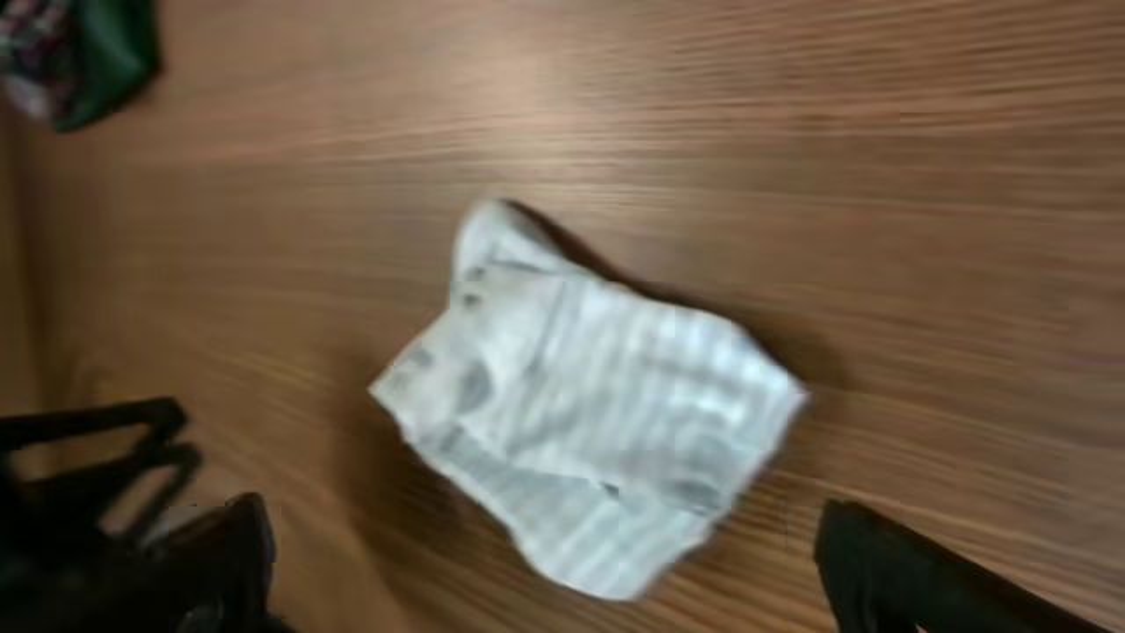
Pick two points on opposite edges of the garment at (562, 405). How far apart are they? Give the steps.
Real size ≈ 14.1 cm
Edge pixels: (428, 329), (732, 502)
Apparent size = √((732 − 428)² + (502 − 329)²) = 350 px
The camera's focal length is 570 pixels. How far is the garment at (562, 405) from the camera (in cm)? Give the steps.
Depth = focal length × real size / apparent size = 570 × 14.1 / 350 = 23.0 cm
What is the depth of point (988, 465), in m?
0.172
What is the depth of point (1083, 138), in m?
0.151
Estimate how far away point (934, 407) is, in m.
0.178
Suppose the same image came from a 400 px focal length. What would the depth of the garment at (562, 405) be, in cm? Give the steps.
Depth = focal length × real size / apparent size = 400 × 14.1 / 350 = 16.1 cm
